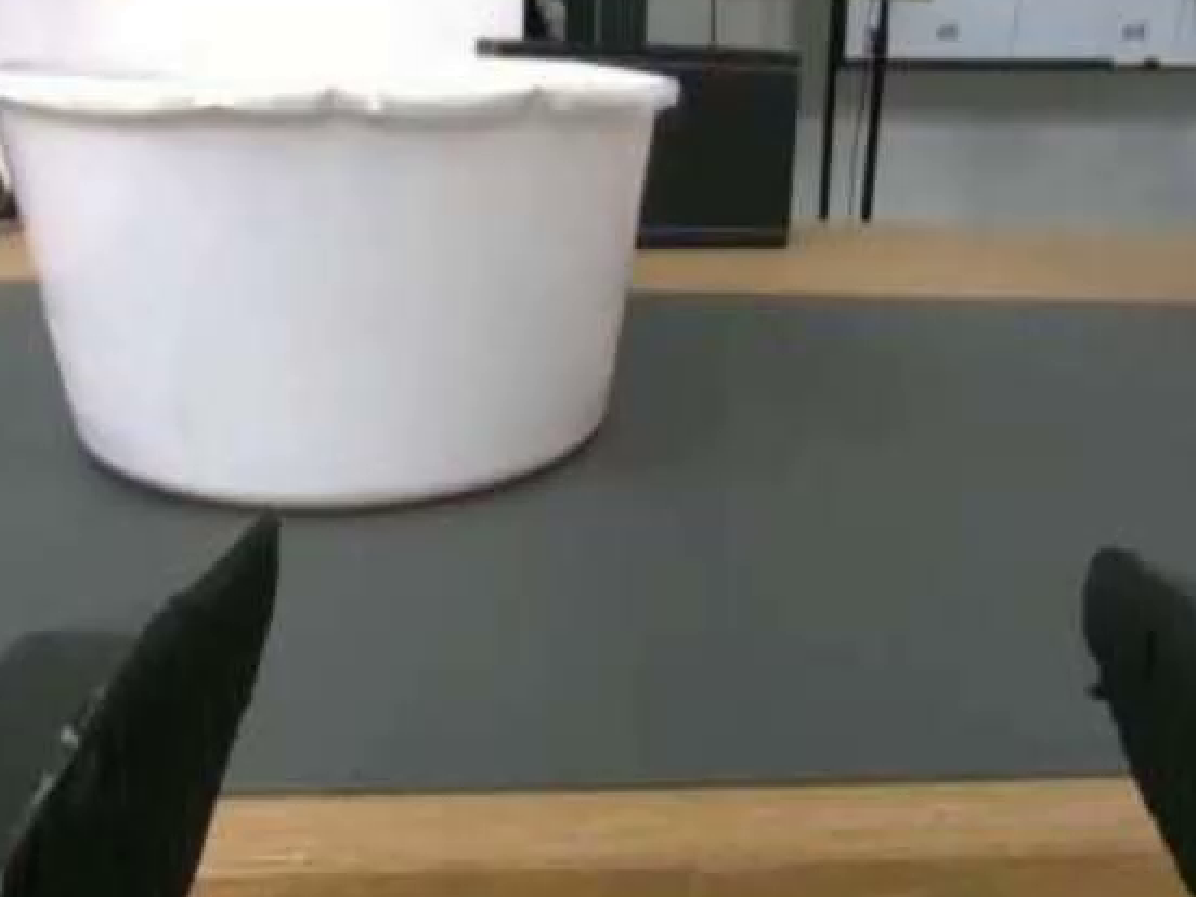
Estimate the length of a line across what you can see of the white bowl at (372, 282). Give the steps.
Real size ≈ 18.2 cm
Edge pixels: (42, 287), (627, 279)
Apparent size = sqrt((627 - 42)^2 + (287 - 279)^2) = 585 px
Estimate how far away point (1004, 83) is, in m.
2.942
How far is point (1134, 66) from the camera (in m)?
2.805
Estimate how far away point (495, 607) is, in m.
0.283
